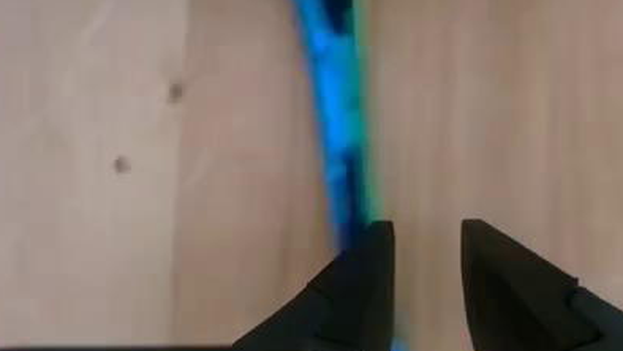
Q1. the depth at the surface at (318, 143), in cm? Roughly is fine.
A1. 13

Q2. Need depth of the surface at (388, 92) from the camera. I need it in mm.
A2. 133

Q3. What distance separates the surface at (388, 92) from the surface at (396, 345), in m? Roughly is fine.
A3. 0.06

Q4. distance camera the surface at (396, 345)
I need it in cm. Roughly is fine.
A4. 13

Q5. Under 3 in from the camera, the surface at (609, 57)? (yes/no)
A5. no

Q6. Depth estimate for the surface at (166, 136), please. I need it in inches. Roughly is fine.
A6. 5

